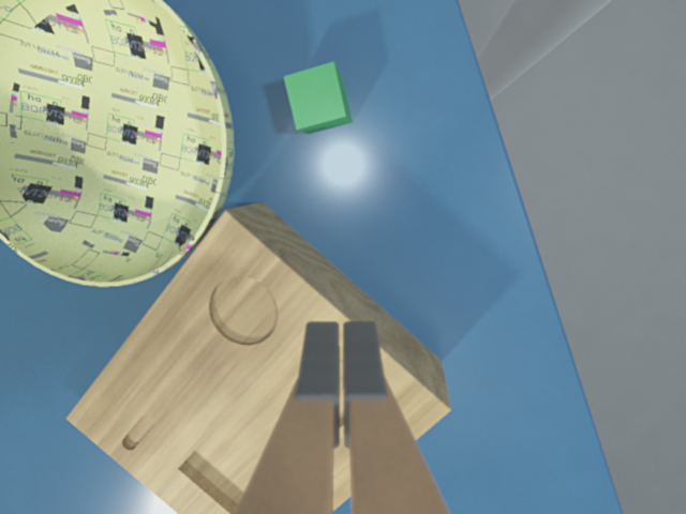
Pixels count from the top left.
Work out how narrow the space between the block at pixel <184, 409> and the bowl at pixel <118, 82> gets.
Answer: 0.4 cm
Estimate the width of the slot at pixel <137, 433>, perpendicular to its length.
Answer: 0.9 cm
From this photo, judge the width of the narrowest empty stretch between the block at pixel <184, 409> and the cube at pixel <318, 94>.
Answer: 5.2 cm
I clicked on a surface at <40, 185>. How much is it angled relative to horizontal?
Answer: 37 degrees
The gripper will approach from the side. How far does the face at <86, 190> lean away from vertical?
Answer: 90 degrees
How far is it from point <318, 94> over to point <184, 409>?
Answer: 19.4 cm
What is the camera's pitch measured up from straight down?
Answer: 15 degrees
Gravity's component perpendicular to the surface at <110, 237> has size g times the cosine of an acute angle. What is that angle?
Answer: 34 degrees
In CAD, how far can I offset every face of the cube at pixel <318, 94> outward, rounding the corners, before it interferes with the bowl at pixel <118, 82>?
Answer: 3.2 cm
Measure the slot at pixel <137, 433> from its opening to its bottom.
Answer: 0.3 cm
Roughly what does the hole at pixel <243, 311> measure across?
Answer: 3.9 cm
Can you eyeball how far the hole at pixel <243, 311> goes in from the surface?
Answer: 0.3 cm
